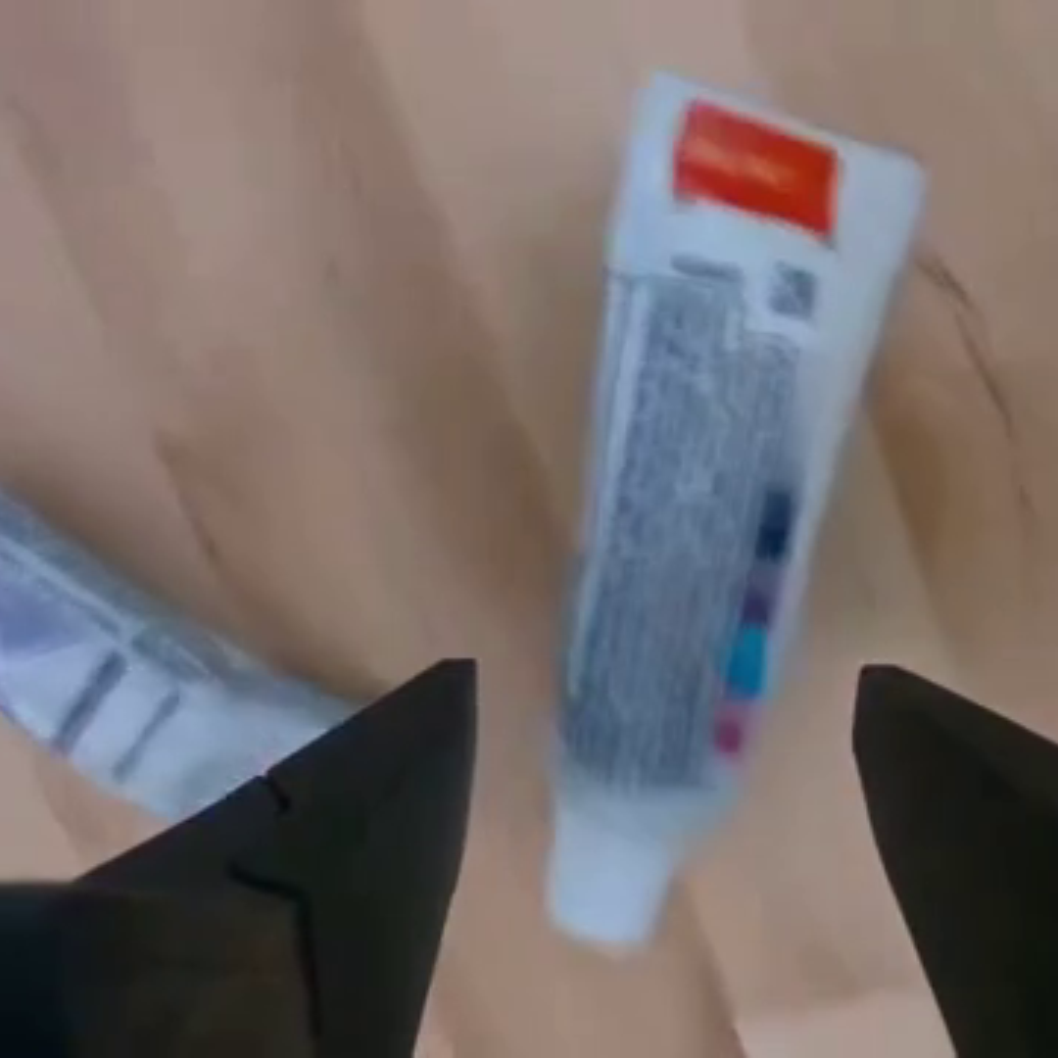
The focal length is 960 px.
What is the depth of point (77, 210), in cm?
12.5
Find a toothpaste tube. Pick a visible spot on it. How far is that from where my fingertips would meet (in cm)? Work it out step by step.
Where the fingertips would meet: pixel (689, 697), depth: about 10.9 cm
Toothpaste tube: pixel (692, 486), depth: about 10.5 cm
Ahead = object depth - fingertip depth = 10.5 - 10.9 = -0.4 cm
Right of the fingertips: about 0.0 cm
Down from the fingertips: about -2.4 cm
Distance = sqrt(ahead^2 + right^2 + down^2) = sqrt((-0.4)^2 + 0.0^2 + (-2.4)^2) = 2.4 cm
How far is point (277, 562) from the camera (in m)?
0.135
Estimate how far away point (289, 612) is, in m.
0.137
